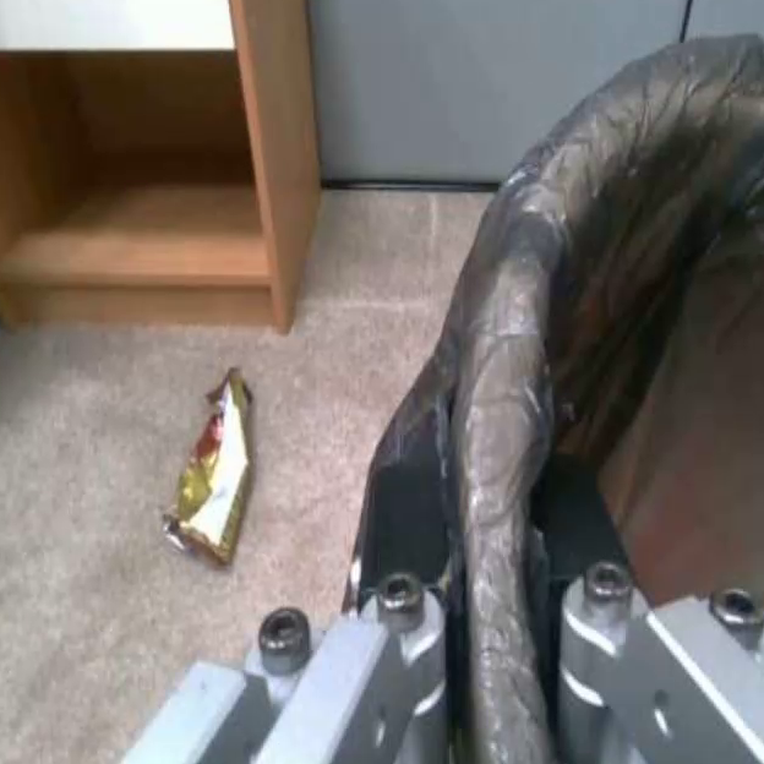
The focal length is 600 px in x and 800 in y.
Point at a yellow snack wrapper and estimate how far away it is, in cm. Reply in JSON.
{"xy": [216, 476], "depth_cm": 65.1}
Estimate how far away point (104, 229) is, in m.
0.865
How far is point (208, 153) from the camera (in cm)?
100.4
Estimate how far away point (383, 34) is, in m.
0.932
